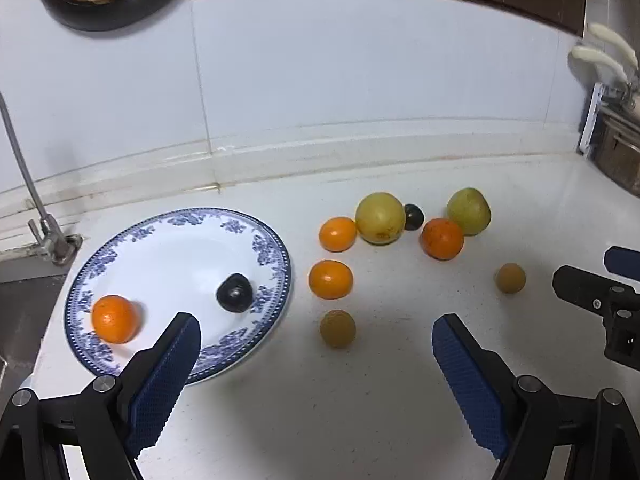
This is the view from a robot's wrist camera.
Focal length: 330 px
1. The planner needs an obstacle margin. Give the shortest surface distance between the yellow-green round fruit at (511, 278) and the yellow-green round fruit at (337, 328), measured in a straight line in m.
0.14 m
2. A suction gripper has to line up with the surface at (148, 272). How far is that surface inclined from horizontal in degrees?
1°
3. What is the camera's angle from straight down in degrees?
51°
